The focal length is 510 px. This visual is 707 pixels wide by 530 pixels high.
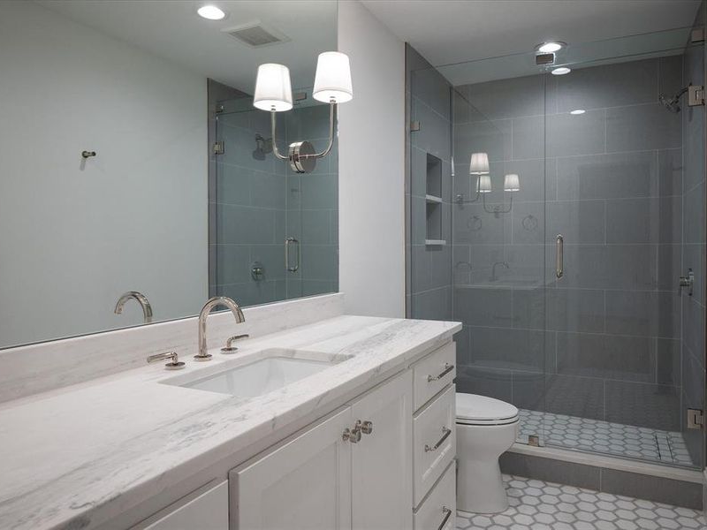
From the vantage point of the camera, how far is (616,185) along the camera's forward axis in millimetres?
2683

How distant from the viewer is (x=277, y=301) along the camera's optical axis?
182 centimetres

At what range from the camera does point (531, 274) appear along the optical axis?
9.29 ft

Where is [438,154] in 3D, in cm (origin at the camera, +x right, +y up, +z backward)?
(51, 66, -300)

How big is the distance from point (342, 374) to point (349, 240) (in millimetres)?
1215

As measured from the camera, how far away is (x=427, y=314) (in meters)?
2.99

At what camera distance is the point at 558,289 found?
9.17 ft

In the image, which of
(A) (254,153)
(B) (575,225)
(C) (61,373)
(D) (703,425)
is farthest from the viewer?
(B) (575,225)

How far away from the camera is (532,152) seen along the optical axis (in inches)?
111

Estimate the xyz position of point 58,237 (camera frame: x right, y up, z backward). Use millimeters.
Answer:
(-639, 60, -1119)

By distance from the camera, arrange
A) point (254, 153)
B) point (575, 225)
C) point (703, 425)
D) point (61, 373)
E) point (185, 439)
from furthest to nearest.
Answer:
1. point (575, 225)
2. point (703, 425)
3. point (254, 153)
4. point (61, 373)
5. point (185, 439)

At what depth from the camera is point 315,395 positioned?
986mm

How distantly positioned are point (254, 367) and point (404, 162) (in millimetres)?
1764

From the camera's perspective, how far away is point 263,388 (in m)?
1.44

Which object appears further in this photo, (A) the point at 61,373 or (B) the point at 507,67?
(B) the point at 507,67

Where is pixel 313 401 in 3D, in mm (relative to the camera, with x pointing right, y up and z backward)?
(-76, -261, -969)

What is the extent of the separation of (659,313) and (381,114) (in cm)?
181

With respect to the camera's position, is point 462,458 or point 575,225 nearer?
point 462,458

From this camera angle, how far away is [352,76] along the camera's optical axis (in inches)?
90.3

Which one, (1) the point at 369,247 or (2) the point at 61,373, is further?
(1) the point at 369,247

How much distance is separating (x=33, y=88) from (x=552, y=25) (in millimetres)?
2475

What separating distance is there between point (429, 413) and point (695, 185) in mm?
1756

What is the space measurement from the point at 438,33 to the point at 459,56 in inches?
15.0
